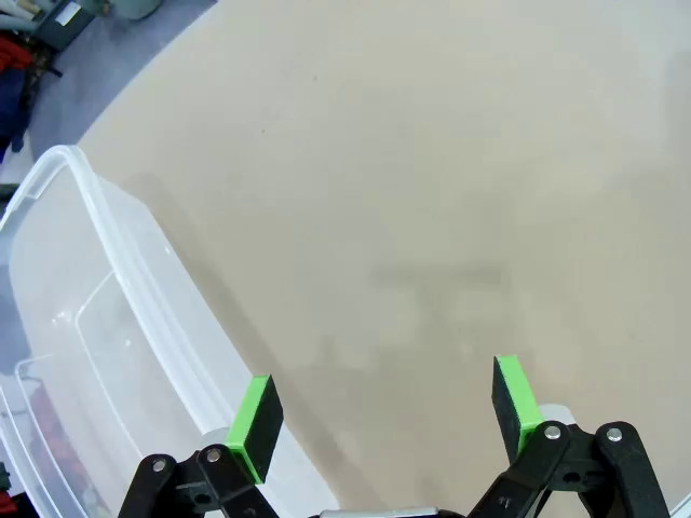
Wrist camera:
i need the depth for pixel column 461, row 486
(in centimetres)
Roughly 22.4 cm from the viewpoint.
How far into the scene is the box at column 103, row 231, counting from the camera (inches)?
The camera is 7.2 in from the box at column 103, row 231.
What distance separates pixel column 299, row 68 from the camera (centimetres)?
That's 28.4 cm.
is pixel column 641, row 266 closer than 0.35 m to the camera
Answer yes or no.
yes
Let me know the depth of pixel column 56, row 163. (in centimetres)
The camera is 20.8 cm from pixel column 56, row 163.
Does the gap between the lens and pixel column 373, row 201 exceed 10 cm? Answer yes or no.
yes
